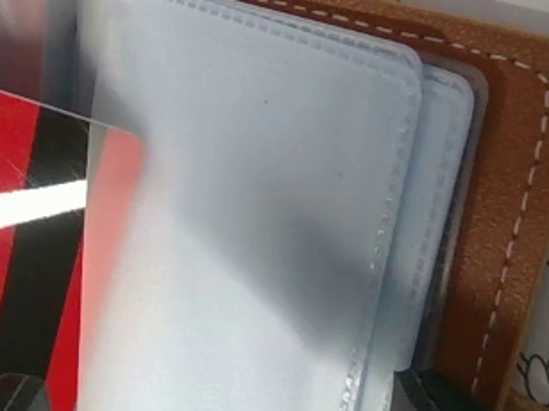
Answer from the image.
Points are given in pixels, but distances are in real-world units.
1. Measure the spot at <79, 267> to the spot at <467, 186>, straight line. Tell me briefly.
2.8 inches or so.
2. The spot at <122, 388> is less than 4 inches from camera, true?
nope
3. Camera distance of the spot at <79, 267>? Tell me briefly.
Roughly 5.1 inches.
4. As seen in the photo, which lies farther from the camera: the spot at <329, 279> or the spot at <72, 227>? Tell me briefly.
The spot at <72, 227> is the farther one.
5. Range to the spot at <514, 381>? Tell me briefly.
About 3.7 inches from the camera.
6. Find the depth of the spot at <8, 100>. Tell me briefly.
It's roughly 4.7 inches from the lens.
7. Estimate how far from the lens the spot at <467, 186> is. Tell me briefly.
3.4 inches or so.
